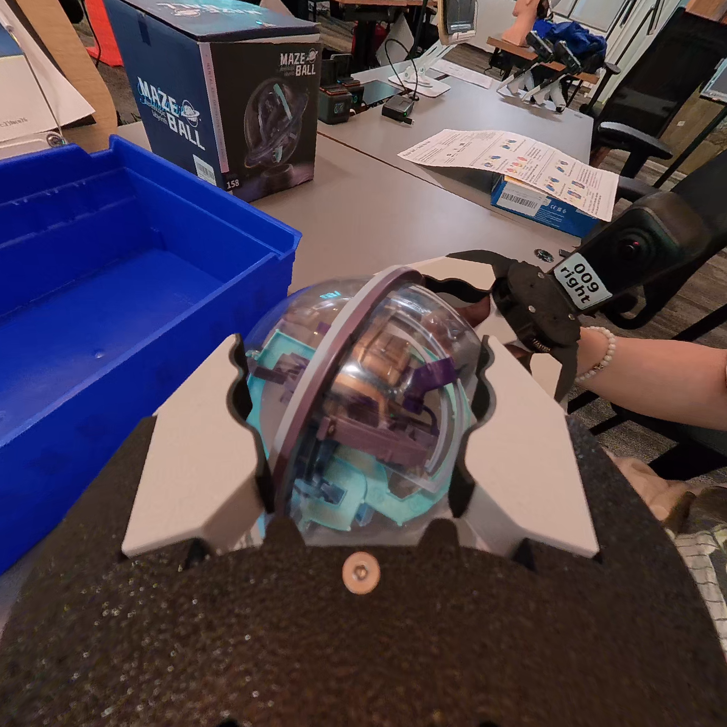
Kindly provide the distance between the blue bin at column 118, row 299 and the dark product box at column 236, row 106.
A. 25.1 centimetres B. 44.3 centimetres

A

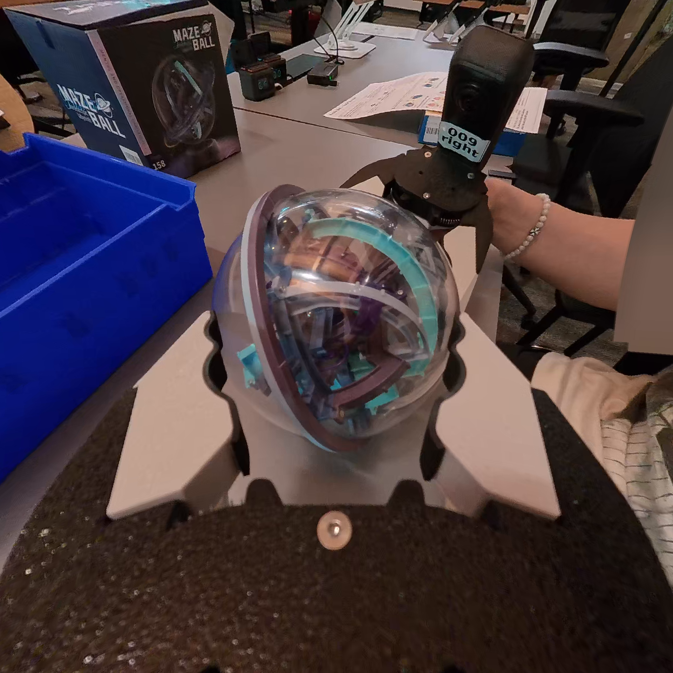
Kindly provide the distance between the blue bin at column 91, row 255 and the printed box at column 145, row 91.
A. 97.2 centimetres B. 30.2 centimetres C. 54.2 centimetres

B

